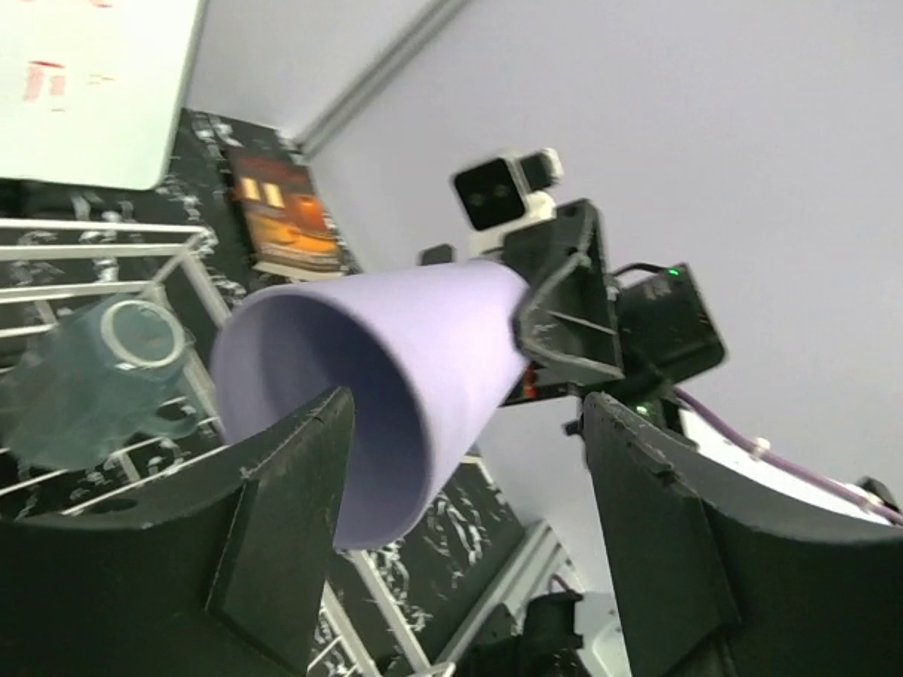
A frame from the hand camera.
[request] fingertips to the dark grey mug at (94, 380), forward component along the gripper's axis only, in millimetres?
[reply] approximately 106 millimetres
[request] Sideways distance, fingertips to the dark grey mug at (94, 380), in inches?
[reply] 8.6 inches left
